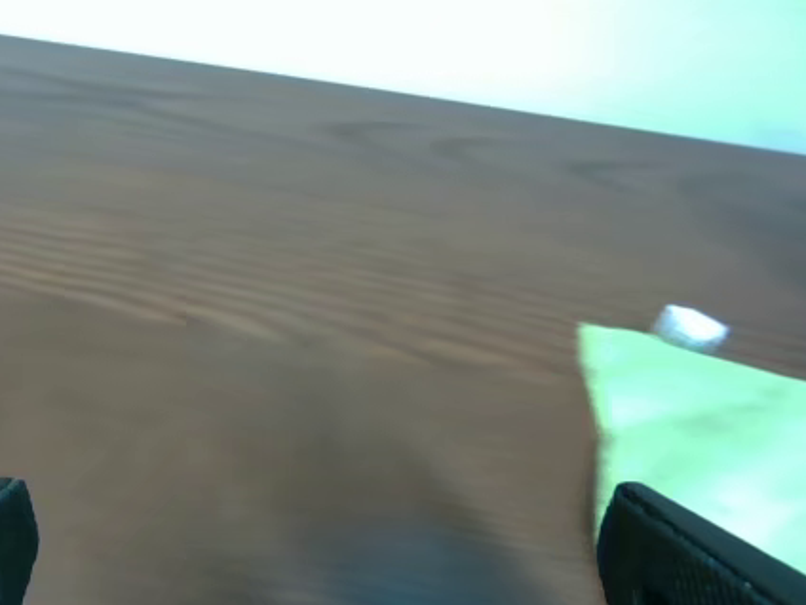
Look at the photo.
**Question:** Determine if the end effector, advanced 0.32 meters along its pointing direction, would still be short of the cloth near column 736, row 436. (yes/no)
**Answer:** No

**Question:** Would a move to the left bring the gripper in line with the cloth near column 736, row 436? (yes/no)
**Answer:** No

